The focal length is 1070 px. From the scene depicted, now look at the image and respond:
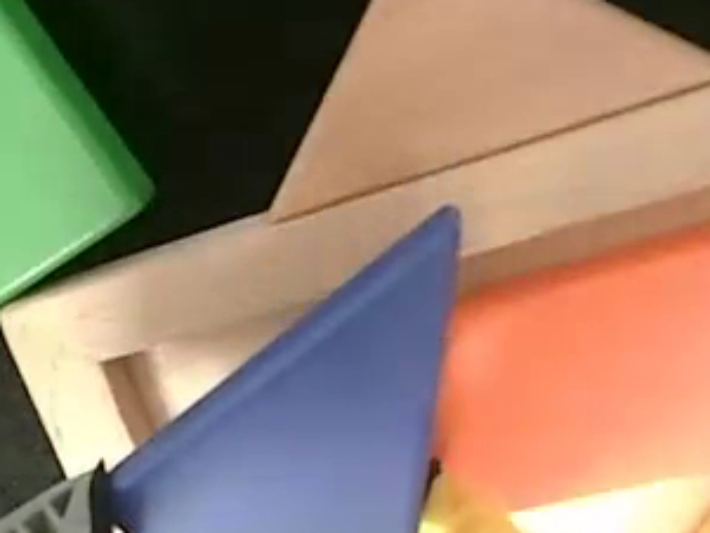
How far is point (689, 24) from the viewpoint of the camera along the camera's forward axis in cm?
11.5

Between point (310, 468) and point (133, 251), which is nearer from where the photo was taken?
point (310, 468)

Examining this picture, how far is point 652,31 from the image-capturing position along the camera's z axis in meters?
0.11

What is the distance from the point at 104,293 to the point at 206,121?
23 millimetres

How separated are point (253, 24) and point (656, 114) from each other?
0.04 m

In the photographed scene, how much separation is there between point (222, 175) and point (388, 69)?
0.080 feet

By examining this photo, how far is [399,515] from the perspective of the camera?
0.355ft

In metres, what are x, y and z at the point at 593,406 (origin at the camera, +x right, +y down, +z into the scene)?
(0.026, 0.015, 0.121)

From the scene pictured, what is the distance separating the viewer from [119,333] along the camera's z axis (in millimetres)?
123

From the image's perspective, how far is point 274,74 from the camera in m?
0.12

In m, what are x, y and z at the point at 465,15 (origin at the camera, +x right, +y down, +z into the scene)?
(0.010, -0.024, 0.109)

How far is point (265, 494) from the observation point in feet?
0.35

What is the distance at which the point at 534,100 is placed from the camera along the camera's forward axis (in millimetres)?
111

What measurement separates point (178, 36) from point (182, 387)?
1.65 inches

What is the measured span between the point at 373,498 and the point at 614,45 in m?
0.05

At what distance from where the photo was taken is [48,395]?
4.95 inches

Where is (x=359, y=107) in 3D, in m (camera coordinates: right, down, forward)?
(0.000, -0.016, 0.112)

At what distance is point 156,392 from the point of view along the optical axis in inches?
5.16

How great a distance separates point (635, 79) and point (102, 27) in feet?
0.18
